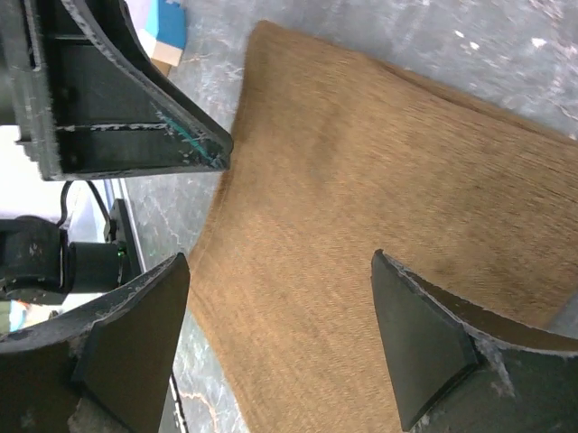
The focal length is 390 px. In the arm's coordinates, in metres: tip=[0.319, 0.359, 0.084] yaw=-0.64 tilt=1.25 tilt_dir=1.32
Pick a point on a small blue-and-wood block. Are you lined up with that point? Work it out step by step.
Small blue-and-wood block: at (166, 27)
Going straight down, the gripper lands at: (388, 268)
Offset right in the picture ≈ -0.248 m
Offset up in the picture ≈ 0.264 m
Picture right, in the arm's axes = (cos(yaw), sin(yaw)) = (cos(-0.64), sin(-0.64)) = (0.802, -0.597)
Picture up, in the arm's axes = (-sin(yaw), cos(yaw)) = (0.597, 0.802)
Move = offset right × picture right + offset up × picture up = -0.248 × (0.802, -0.597) + 0.264 × (0.597, 0.802) = (-0.041, 0.360) m
Goal = tip + move = (0.319, 0.359) + (-0.041, 0.360) = (0.278, 0.719) m
Length of the move = √((-0.041)² + 0.360²) = 0.362 m
Lined up (within 0.02 m)? 0.362 ≥ 0.02, so no
